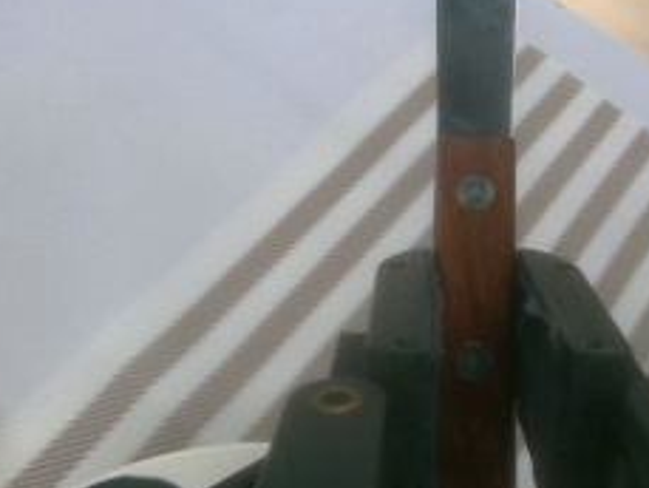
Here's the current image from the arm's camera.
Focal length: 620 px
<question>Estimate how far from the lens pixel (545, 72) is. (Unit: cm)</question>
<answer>It's about 29.1 cm away.</answer>
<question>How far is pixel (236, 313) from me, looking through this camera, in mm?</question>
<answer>Pixel (236, 313) sits about 233 mm away.</answer>
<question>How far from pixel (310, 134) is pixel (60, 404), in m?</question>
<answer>Just about 0.138 m.</answer>
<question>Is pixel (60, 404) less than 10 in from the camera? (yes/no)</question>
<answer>Yes.</answer>
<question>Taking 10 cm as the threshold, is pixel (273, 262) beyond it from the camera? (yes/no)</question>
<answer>Yes.</answer>
